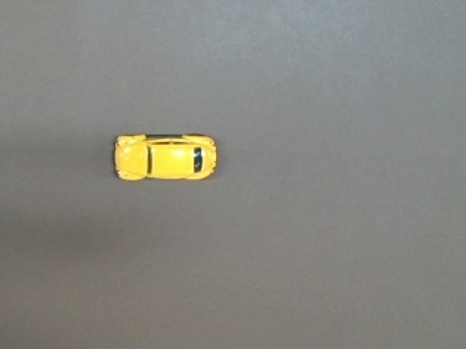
Want the car closer to the image centre? Push it from which side, left or right?
[1] right
[2] left
2
Taking x to grow rightward, would the offset dx = x_centre - x_object for the car be positive or negative?
[1] positive
[2] negative
1
